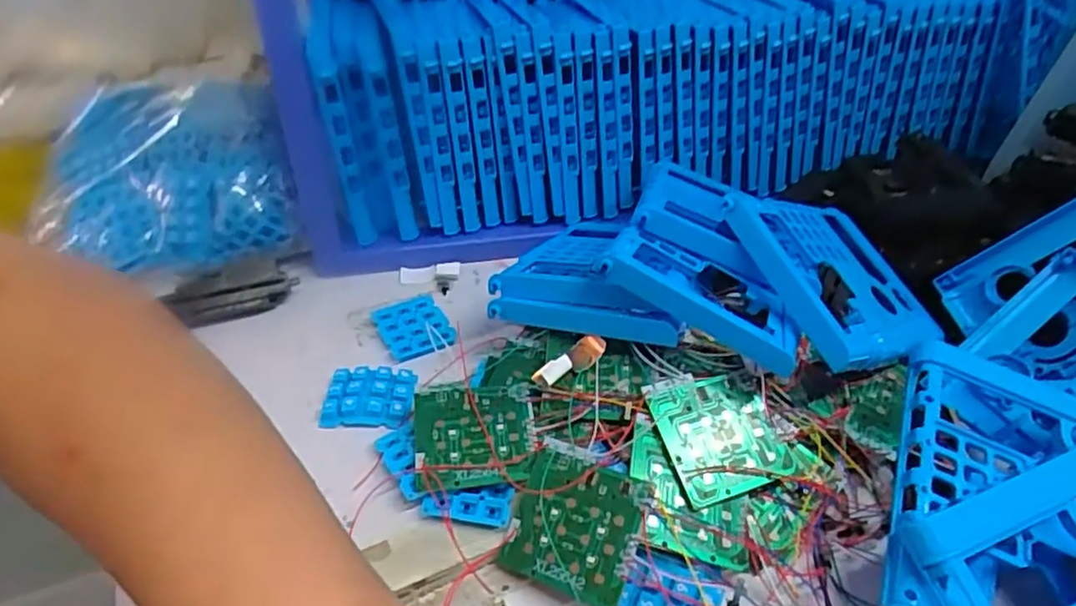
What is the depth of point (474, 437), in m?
0.398
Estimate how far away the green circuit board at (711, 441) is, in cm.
38.7
